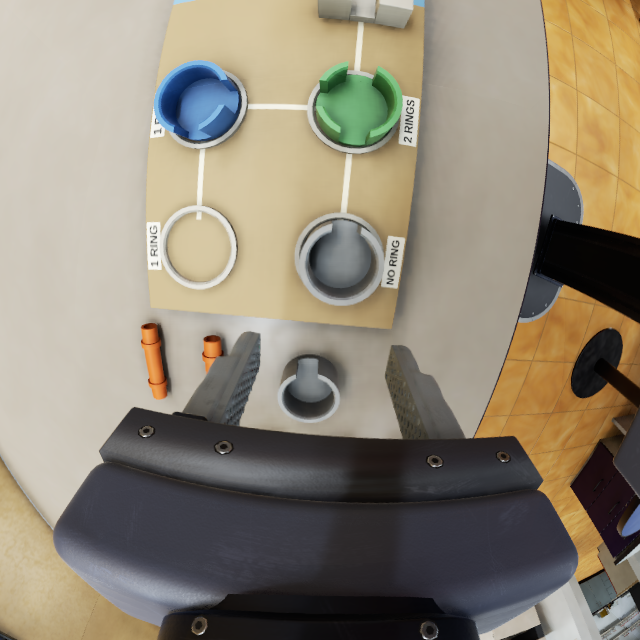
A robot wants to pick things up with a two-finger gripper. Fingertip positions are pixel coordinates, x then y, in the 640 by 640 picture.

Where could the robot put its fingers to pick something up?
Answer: [[142, 358], [174, 361]]

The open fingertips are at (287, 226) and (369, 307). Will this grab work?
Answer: Yes

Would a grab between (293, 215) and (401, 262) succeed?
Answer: Yes

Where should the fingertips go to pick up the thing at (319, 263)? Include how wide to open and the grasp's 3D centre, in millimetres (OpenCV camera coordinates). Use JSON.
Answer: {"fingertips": [[286, 267], [392, 240]], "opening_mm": 72, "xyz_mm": [13, -43, 200]}

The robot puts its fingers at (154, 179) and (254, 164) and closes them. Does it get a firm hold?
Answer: No

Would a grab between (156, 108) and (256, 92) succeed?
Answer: Yes

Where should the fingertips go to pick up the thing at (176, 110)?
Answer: [[173, 149], [241, 67]]

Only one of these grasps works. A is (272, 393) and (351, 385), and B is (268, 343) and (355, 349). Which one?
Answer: A

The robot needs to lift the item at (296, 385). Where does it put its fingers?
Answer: [[268, 378], [350, 385]]

